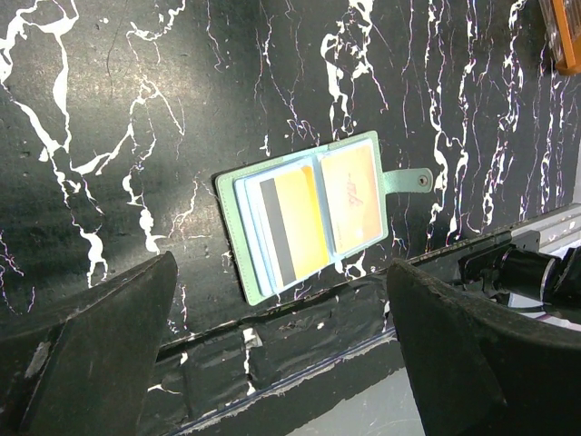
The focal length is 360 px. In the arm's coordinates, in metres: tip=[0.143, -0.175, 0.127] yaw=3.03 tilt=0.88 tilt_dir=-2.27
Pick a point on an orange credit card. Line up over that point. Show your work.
Orange credit card: pixel (349, 176)
Going straight down, the gripper lands at: (188, 223)
Offset right in the picture: about 0.139 m
Offset up in the picture: about 0.029 m
Picture right, in the arm's axes = (cos(yaw), sin(yaw)) = (cos(3.03), sin(3.03)) = (-0.994, 0.111)
Picture up, in the arm's axes = (-sin(yaw), cos(yaw)) = (-0.111, -0.994)
Move = offset right * picture right + offset up * picture up = 0.139 * (-0.994, 0.111) + 0.029 * (-0.111, -0.994) = (-0.141, -0.013) m
New position = tip + move = (0.143, -0.175) + (-0.141, -0.013) = (0.002, -0.188) m
Length of the move = sqrt((-0.141)^2 + (-0.013)^2) = 0.142 m
Lined up before moving (within 0.02 m)? 0.142 >= 0.02, so no
